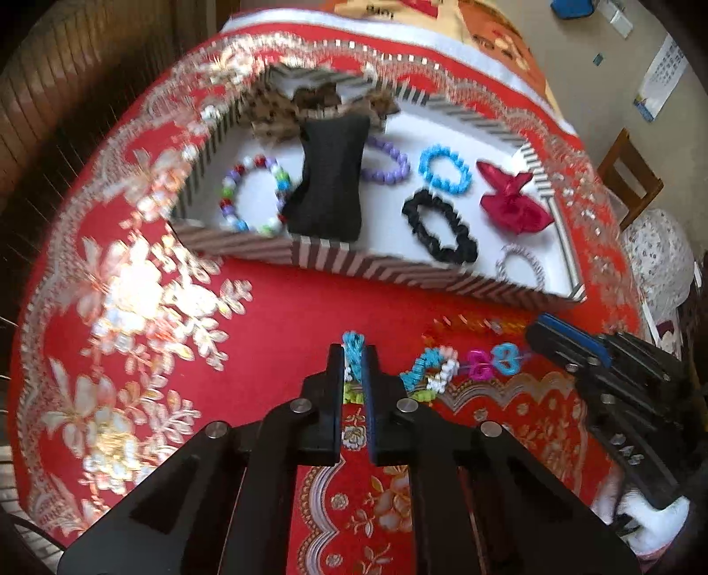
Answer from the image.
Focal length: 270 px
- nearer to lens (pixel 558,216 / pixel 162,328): pixel 162,328
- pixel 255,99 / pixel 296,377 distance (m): 0.204
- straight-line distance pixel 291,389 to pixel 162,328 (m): 0.091
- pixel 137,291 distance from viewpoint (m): 0.145
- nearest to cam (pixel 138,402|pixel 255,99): pixel 138,402
